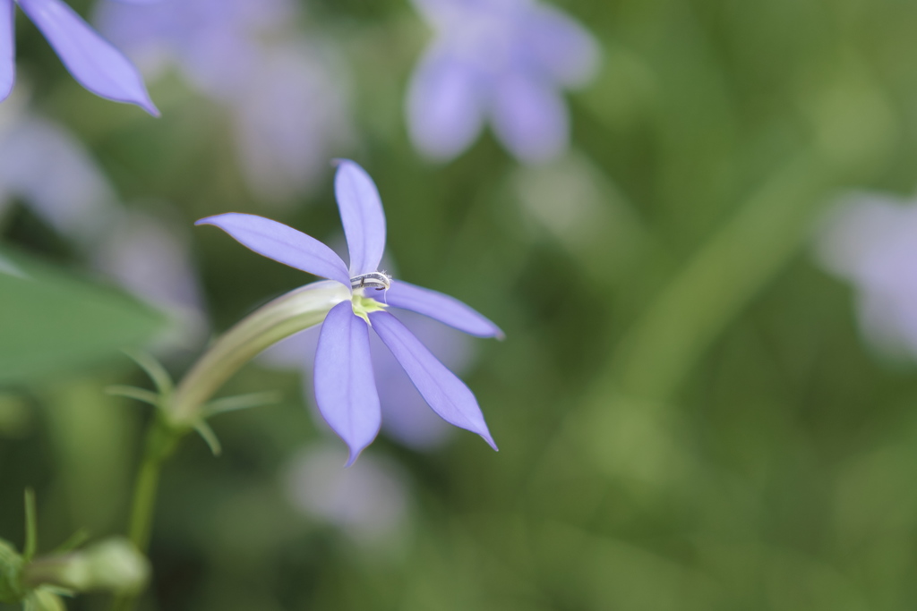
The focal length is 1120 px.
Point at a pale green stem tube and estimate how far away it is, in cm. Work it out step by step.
Pixel: (252, 343)
Endpoints: (167, 409), (339, 282)
Apparent size = √((339 − 167)² + (409 − 282)²) = 214 px
True size ≈ 2.2 cm
Depth = focal length × true size ÷ apparent size = 1120 × 2.2 ÷ 214 = 11.5 cm
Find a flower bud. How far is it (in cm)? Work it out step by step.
Pixel: (92, 568)
Endpoints: (24, 572), (149, 565)
Apparent size = √((149 − 24)² + (572 − 565)²) = 125 px
True size ≈ 1.2 cm
Depth = focal length × true size ÷ apparent size = 1120 × 1.2 ÷ 125 = 10.8 cm
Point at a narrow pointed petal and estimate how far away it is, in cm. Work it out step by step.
Pixel: (347, 378)
Endpoints: (338, 303), (355, 459)
Apparent size = √((355 − 338)² + (459 − 303)²) = 157 px
True size ≈ 1.4 cm
Depth = focal length × true size ÷ apparent size = 1120 × 1.4 ÷ 157 = 10.0 cm
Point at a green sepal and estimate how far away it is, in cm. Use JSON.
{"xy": [240, 403], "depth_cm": 13.2}
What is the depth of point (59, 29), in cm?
11.0
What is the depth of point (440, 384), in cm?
10.6
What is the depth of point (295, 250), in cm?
10.5
